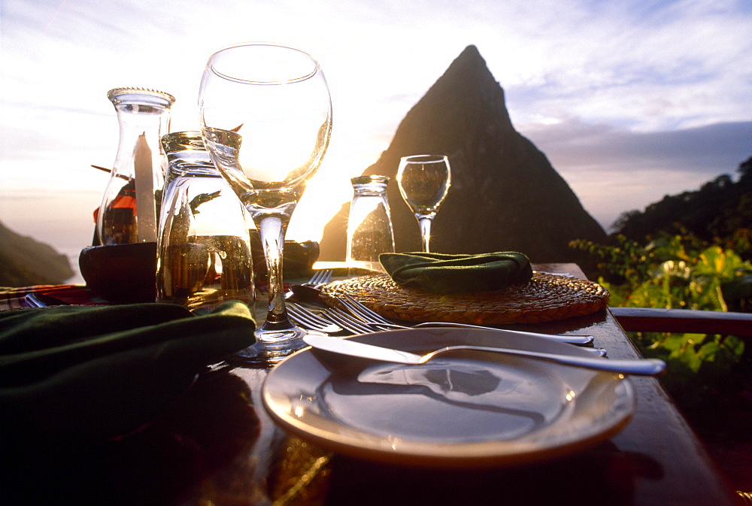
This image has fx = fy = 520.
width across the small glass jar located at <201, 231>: 6.7 cm.
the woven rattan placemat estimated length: 24.8 cm.
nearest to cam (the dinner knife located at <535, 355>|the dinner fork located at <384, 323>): The dinner knife.
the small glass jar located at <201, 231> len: 13.1 cm.
